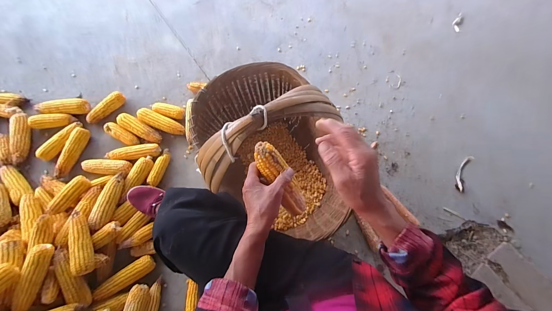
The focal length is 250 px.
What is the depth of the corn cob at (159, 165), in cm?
88.3
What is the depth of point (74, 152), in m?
0.837
